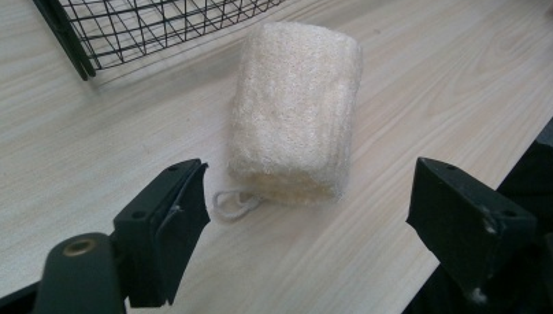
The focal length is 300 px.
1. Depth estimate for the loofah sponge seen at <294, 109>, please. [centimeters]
12.6
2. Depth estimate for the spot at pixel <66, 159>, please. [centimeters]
15.3
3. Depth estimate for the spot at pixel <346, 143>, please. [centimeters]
13.5
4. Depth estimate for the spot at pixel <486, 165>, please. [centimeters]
21.9
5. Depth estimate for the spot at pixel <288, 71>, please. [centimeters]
13.1
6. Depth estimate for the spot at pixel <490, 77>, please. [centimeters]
26.0
